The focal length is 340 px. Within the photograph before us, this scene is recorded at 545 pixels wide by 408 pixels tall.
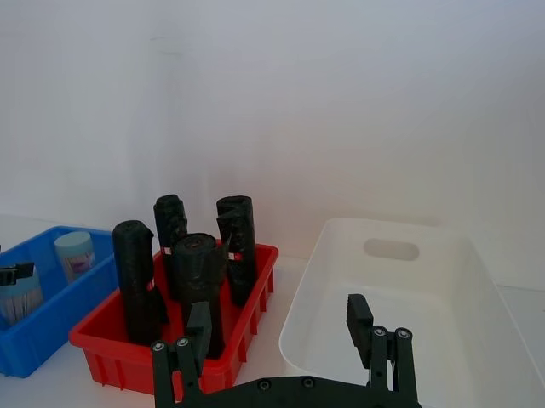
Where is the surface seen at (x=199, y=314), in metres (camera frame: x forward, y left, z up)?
(0.160, 0.034, -0.053)

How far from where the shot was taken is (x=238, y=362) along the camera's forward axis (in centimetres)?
38.2

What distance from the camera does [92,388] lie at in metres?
0.367

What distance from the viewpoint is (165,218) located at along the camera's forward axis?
45.0 centimetres

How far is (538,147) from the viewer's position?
17.80 inches

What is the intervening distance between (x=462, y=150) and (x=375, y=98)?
0.148m

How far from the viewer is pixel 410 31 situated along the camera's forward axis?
442 millimetres

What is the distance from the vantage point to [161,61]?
554 millimetres

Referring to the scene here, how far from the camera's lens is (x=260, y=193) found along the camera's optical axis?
23.53 inches

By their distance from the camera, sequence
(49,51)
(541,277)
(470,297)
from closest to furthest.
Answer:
(470,297), (541,277), (49,51)

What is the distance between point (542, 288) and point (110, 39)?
0.816 m

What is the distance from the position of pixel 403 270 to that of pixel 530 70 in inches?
12.35

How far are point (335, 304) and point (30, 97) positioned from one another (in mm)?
691

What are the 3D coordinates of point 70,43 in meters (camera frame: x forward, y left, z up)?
(0.586, 0.354, 0.284)

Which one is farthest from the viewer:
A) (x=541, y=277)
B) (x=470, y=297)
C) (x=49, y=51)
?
(x=49, y=51)

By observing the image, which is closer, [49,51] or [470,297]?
[470,297]

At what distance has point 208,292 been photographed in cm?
34.2

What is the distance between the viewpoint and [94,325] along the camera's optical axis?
0.371m

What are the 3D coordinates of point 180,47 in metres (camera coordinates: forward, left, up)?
(0.536, 0.144, 0.253)

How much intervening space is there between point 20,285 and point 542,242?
0.730 metres

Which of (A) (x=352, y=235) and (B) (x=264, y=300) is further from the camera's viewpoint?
(A) (x=352, y=235)

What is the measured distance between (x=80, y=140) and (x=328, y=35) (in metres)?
0.508

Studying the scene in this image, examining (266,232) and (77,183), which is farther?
(77,183)
